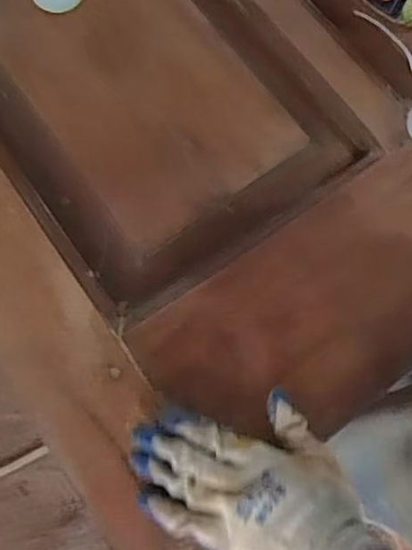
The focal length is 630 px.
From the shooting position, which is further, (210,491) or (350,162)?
(350,162)

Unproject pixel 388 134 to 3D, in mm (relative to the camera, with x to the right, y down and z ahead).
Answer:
(179, -138, 595)

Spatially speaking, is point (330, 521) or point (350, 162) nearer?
point (330, 521)

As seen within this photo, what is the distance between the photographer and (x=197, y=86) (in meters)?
0.601

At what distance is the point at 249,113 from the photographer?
0.600 metres

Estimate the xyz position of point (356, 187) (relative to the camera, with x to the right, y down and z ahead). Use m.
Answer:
(0.141, -0.083, 0.576)

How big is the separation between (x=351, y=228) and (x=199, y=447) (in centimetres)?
23.2

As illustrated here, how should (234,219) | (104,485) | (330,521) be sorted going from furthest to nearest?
1. (234,219)
2. (104,485)
3. (330,521)

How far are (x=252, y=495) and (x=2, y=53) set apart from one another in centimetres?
47.4

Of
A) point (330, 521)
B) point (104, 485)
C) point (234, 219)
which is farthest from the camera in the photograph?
point (234, 219)

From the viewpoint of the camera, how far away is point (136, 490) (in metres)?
0.506

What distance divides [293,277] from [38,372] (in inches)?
8.84

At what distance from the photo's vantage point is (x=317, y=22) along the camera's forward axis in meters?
0.633

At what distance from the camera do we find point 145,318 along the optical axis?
1.776 feet

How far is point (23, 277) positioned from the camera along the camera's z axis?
547 millimetres

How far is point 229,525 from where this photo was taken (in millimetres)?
468

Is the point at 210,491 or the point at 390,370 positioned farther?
the point at 390,370

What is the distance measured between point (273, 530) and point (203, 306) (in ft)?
0.585

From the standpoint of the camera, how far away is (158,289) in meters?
0.553

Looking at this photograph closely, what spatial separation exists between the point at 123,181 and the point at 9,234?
0.110m

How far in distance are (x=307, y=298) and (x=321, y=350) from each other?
4.5cm

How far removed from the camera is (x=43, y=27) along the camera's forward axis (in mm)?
620

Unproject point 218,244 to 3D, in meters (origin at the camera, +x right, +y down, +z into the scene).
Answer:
(0.012, -0.028, 0.564)
